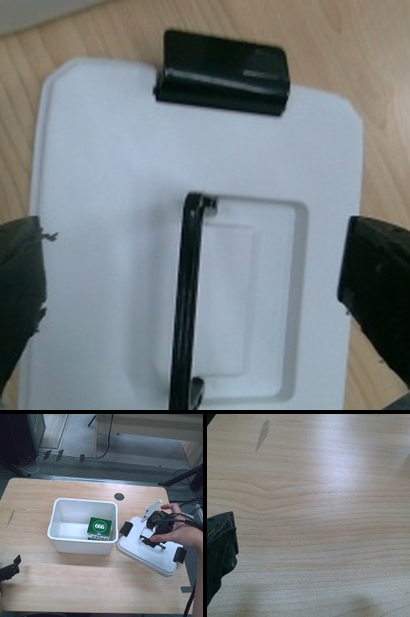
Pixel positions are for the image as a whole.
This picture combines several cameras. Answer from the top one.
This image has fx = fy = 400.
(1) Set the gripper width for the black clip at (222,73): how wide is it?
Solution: Roughly 3.2 centimeters.
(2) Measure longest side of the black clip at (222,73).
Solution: 6.4 centimeters, roughly.
